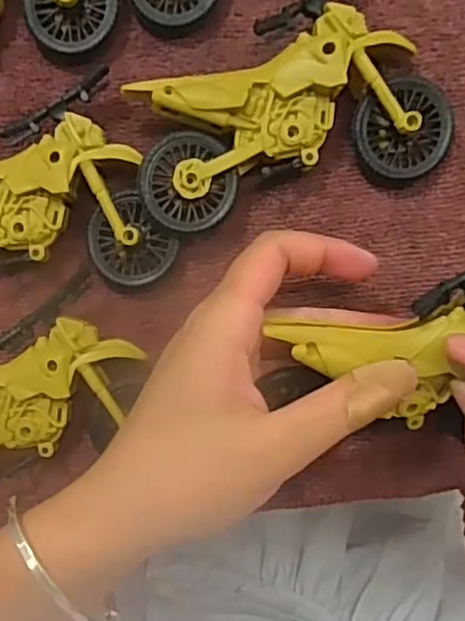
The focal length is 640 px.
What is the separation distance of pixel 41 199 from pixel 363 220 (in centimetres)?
12.7

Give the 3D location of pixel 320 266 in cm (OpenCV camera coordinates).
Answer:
(3.0, -1.4, 23.9)

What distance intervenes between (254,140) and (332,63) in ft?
0.12

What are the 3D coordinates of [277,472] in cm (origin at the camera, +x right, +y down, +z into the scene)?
(1.4, 5.1, 20.0)

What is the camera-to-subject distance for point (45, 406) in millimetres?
251

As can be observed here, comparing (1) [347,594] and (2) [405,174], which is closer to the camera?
(2) [405,174]

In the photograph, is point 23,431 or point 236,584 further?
point 236,584

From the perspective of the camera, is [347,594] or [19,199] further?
[347,594]

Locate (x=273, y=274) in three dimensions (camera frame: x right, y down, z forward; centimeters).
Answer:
(1.3, -1.1, 22.8)

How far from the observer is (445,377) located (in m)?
0.24

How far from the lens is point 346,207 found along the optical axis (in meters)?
0.27

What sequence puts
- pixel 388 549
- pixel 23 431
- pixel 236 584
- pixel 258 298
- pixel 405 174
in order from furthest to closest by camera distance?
pixel 388 549 > pixel 236 584 > pixel 405 174 > pixel 23 431 > pixel 258 298

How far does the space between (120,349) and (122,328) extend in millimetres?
15

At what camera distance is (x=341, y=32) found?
254 millimetres

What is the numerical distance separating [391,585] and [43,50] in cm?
32.2

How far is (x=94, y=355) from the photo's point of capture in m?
0.25

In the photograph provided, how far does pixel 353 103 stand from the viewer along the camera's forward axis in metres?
0.27

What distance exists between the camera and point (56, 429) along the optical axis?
0.25 m

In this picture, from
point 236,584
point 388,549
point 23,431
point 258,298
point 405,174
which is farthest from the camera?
point 388,549

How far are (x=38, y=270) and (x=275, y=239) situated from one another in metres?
0.10

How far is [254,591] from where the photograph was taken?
1.061 ft

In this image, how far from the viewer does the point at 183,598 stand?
0.31 m

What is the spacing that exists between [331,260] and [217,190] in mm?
53
